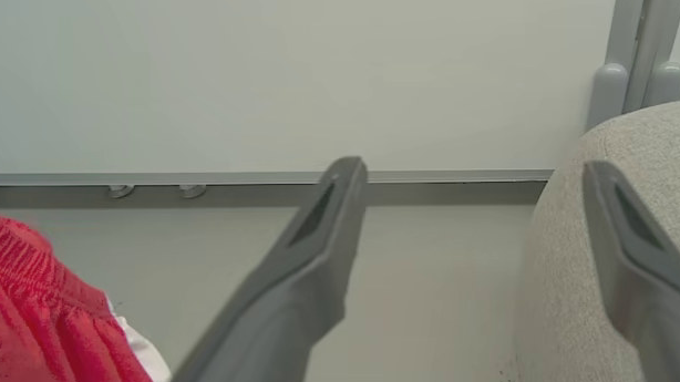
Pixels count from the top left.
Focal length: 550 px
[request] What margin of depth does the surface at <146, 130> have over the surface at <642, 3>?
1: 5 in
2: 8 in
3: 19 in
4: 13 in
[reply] 2
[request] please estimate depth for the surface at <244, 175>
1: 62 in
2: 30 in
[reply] 2
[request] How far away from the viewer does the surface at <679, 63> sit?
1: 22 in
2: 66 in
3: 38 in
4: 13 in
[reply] 1
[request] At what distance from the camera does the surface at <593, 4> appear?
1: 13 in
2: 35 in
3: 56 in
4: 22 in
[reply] 4
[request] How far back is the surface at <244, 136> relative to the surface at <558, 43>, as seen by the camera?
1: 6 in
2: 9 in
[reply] 1
